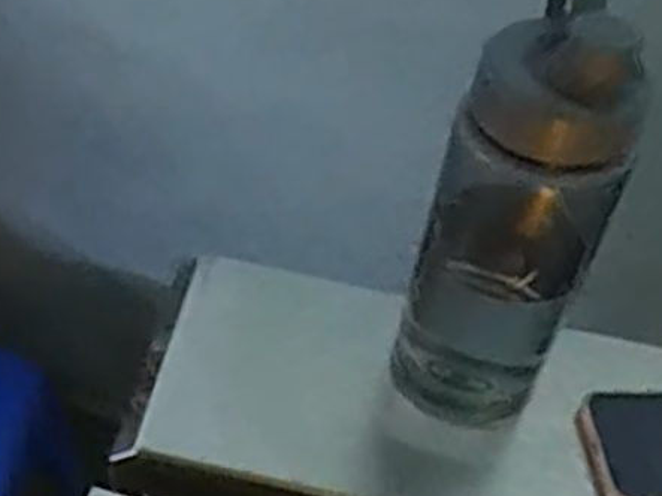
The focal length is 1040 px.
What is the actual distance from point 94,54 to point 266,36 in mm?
247

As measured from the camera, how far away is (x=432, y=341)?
629 mm

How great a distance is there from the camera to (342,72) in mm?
1284

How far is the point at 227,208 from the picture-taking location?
147.6 centimetres

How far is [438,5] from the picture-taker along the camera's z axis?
1.184 meters

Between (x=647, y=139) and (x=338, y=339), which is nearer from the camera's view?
(x=338, y=339)

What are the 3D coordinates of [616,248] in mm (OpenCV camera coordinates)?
(361, 1, 1367)

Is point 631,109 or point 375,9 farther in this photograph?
point 375,9

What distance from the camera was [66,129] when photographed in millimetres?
1440

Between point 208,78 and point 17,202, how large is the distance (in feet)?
1.233

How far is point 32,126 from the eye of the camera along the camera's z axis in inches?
56.57

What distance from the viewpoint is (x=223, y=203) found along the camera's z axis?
4.836 feet

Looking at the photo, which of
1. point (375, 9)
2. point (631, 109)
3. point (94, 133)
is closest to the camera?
point (631, 109)

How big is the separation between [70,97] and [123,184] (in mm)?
153

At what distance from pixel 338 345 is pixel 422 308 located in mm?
59

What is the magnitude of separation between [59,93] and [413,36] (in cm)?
50.1

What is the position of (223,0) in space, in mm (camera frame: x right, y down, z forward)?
(-127, -292, 1222)

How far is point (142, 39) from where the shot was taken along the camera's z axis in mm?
1312

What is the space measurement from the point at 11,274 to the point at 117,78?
15.05 inches

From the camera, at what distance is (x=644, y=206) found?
133.8 cm

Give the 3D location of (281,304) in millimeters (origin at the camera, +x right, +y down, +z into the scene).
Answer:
(-31, 35, 652)

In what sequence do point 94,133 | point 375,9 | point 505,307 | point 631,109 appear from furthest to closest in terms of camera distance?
point 94,133
point 375,9
point 505,307
point 631,109

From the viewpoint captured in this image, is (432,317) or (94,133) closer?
(432,317)
